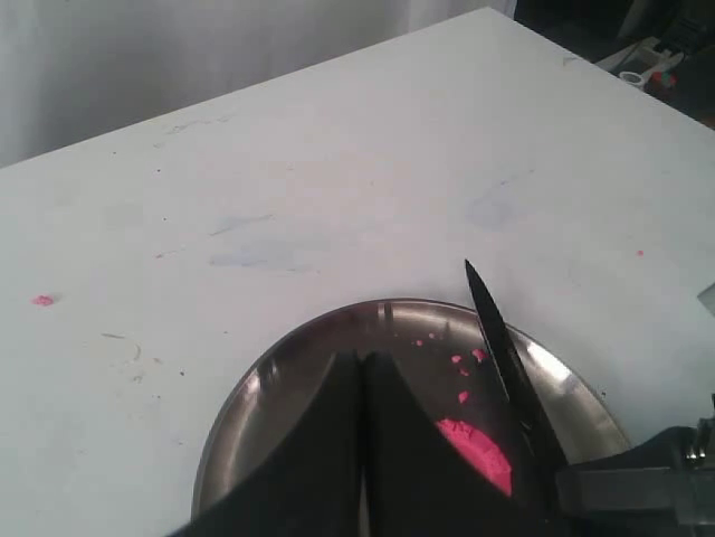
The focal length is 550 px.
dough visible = True
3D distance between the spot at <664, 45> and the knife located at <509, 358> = 263.0 cm
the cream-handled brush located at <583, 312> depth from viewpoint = Not in frame
